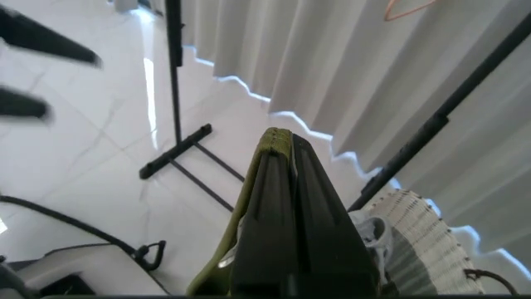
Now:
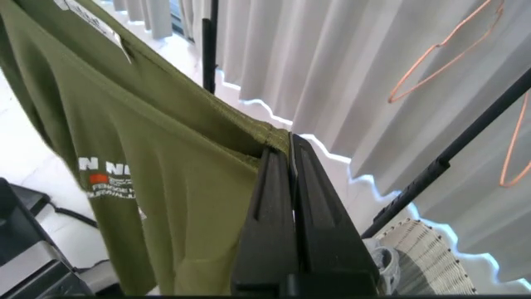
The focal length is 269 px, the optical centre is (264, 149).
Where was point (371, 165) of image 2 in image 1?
[353, 141]
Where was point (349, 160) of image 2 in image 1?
[331, 137]
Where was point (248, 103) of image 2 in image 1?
[223, 80]
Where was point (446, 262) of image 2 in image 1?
[437, 232]
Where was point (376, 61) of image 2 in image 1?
[358, 27]
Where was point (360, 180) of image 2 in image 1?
[342, 158]
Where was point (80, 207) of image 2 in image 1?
[32, 195]
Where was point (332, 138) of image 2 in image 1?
[313, 114]
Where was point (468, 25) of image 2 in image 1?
out of view
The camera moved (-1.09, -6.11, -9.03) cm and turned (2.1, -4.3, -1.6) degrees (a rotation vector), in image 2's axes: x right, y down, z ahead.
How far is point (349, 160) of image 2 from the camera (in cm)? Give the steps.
Match in image 1: (331, 137)
Lens distortion: small
Corrected for the turn = (331, 137) rotated by (-2.1, 4.3, 1.6) degrees = (353, 149)
Disparity in y = 149 - 160 = -11 px
Pixels from centre = 149 - 149 = 0 px
Depth = (focal length * move down - pixels from centre * move ahead) / disparity = (269 * (-6.11) - 0 * (-9.03)) / (-11) = (-1643.59 - 0) / (-11) = -1643.59 / (-11) = 149.4 cm
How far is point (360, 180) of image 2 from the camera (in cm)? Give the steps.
Match in image 1: (342, 158)
Lens distortion: small
Corrected for the turn = (342, 158) rotated by (-2.1, 4.3, 1.6) degrees = (364, 171)
Disparity in y = 171 - 180 = -9 px, too small to triangulate
Depth by eye ~ 145.3 cm
